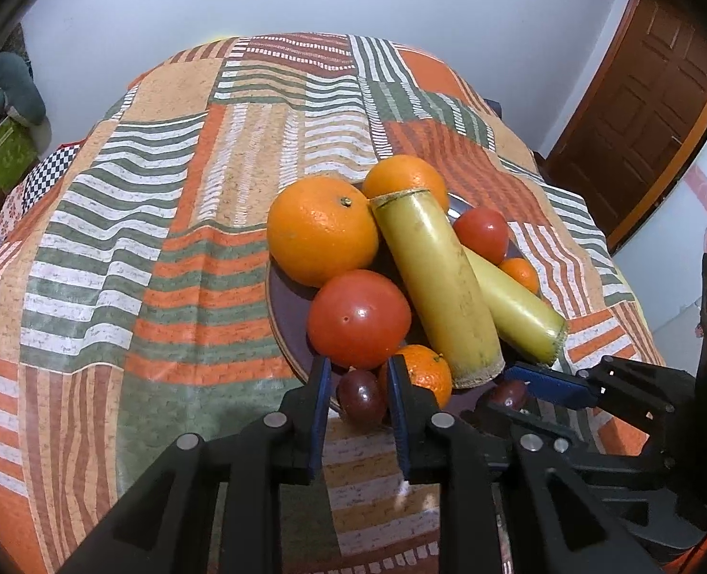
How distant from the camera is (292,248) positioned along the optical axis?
147 millimetres

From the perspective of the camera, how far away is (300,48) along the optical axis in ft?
1.172

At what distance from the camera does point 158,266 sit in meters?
0.172

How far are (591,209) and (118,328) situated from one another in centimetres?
218.4

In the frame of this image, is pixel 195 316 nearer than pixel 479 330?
No

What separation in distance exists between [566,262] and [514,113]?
1.778 metres

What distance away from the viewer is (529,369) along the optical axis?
13.6 cm

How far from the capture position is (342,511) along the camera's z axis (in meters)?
0.110

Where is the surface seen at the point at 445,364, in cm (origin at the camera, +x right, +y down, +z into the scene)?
(4.5, 3.8, 13.6)

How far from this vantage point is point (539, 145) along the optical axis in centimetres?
170.7

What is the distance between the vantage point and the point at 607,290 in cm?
23.7

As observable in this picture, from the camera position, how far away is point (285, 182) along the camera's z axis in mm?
237

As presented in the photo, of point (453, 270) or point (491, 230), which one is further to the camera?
point (491, 230)

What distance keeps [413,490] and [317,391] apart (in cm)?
8.2

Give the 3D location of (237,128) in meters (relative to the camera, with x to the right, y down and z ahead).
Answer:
(-0.120, -0.163, 0.255)

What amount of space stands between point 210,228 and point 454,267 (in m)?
0.162

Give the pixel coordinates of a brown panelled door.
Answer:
[646, 125]

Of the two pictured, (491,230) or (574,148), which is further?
(574,148)
